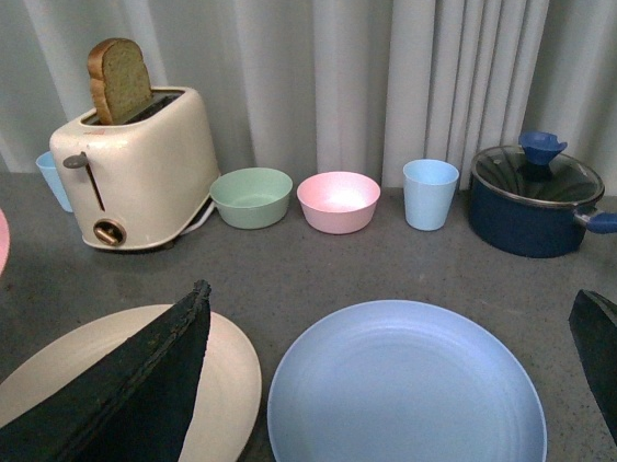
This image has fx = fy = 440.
Input: Can you tell if your hand is to the right of the light blue round matte plate seen at (396,380)? Write 1 for yes and 0 for no.
Output: 0
Input: Relative position in the image: is the cream-beige round matte plate seen at (227,402) right or left of the light blue round matte plate seen at (396,380)?
Output: left
Input: To decrease the distance from the light blue round matte plate seen at (396,380), which vertical direction in the image should the gripper take?
Output: down
